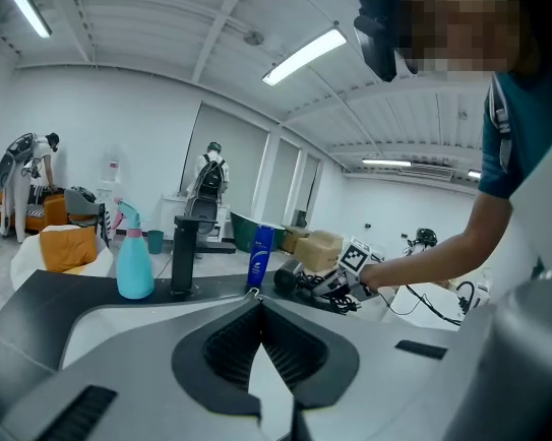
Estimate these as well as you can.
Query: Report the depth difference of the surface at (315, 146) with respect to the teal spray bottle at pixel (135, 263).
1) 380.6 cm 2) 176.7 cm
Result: 1
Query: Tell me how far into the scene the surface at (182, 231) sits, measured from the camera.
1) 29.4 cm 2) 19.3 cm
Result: 1
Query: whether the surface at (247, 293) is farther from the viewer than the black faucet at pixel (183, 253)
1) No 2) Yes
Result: 2
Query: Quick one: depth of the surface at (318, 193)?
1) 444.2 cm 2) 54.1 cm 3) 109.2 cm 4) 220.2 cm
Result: 1
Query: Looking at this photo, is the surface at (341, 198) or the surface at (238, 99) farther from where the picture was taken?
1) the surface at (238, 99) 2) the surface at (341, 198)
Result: 2
